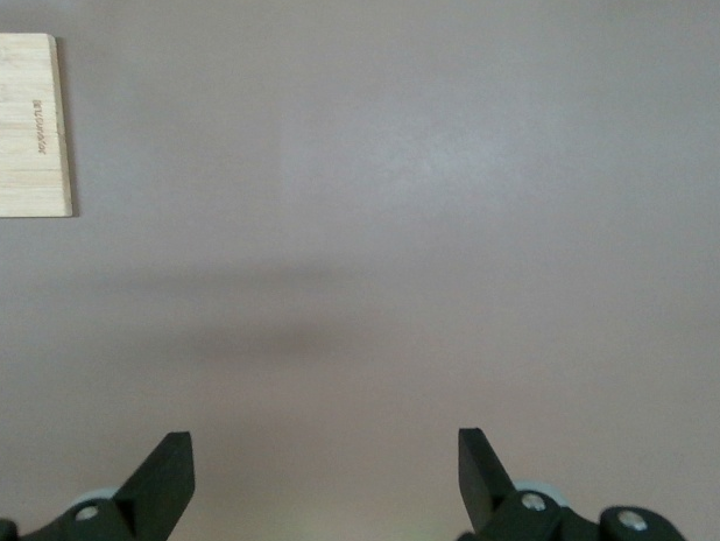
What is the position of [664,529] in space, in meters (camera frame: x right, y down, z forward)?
(0.062, 0.053, 0.091)

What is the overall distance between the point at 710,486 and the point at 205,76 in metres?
0.952

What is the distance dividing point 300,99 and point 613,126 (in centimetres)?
42.7

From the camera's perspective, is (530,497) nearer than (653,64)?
Yes

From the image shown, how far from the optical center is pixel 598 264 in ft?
2.089

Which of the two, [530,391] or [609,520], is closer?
[609,520]

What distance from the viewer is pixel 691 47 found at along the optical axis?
593 mm

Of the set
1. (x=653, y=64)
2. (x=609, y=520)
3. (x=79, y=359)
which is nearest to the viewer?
(x=609, y=520)

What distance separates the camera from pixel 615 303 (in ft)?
2.116

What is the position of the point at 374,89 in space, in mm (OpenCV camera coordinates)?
(20, -244, 606)

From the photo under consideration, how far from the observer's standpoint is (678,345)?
25.69 inches

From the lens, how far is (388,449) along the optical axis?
681mm

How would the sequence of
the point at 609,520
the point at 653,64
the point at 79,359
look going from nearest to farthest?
the point at 609,520, the point at 653,64, the point at 79,359

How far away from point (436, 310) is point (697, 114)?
440 millimetres

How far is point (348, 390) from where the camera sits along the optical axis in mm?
668

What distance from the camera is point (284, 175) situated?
0.624 m

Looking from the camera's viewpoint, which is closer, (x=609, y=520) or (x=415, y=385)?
(x=609, y=520)

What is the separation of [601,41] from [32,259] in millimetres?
846

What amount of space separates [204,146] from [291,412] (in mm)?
403

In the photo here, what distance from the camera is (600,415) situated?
2.196 feet

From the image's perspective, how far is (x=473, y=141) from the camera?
0.614 meters

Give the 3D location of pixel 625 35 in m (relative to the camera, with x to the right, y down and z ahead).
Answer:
(0.351, -0.311, 0.592)

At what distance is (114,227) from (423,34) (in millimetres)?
502
